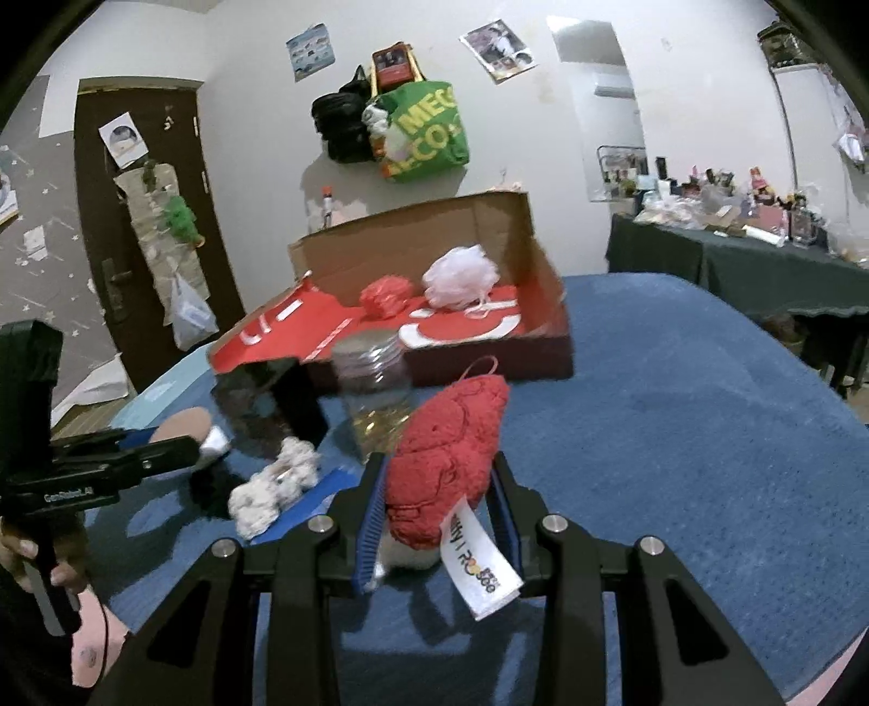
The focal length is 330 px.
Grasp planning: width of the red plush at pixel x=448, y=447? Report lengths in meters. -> 0.03 m
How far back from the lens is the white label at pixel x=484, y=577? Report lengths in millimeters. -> I'd estimate 67 mm.
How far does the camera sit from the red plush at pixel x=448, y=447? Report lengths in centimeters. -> I'd say 10 cm.
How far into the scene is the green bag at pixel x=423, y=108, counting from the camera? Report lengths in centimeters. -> Looks like 87 cm.
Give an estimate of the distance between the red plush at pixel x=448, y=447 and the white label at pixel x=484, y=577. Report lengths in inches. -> About 2 in apart.
